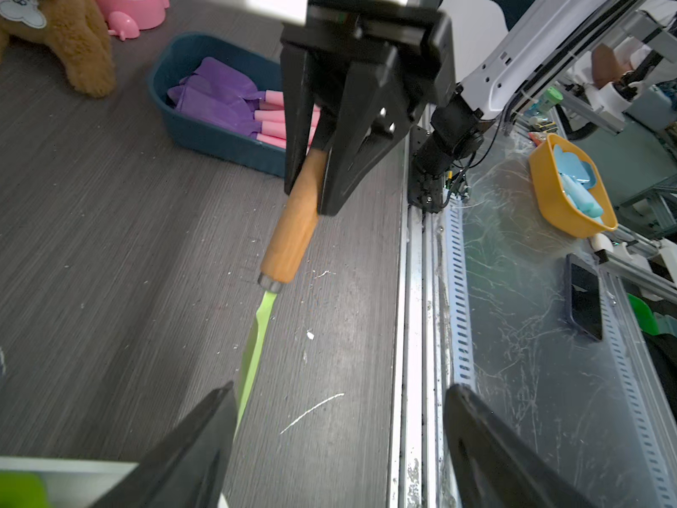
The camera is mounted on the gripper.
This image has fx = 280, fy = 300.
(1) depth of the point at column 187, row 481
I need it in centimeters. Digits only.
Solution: 7.4
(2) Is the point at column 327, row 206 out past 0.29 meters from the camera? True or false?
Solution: false
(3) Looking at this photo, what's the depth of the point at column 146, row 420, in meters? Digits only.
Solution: 0.255
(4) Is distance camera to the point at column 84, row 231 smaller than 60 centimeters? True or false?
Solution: true
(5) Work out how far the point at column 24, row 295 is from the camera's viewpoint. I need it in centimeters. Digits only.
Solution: 25.5
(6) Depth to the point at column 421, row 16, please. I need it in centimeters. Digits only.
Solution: 12.2
